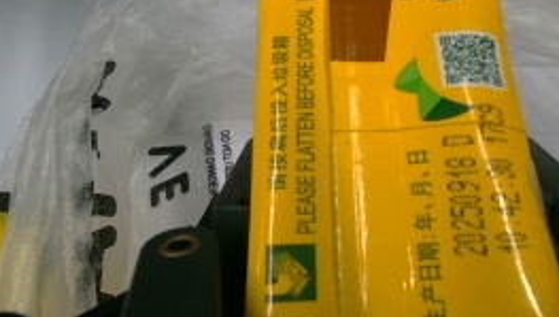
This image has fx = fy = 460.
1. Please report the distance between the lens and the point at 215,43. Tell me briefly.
Seen from the camera, the point at 215,43 lies at a depth of 0.167m.
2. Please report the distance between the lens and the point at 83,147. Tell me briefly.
Seen from the camera, the point at 83,147 lies at a depth of 0.134m.
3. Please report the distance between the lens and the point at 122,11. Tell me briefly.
Seen from the camera, the point at 122,11 lies at a depth of 0.157m.
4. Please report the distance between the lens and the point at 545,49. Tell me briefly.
Seen from the camera, the point at 545,49 lies at a depth of 0.124m.
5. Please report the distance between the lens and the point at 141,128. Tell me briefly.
Seen from the camera, the point at 141,128 lies at a depth of 0.182m.
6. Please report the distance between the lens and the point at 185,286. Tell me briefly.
Seen from the camera, the point at 185,286 lies at a depth of 0.066m.
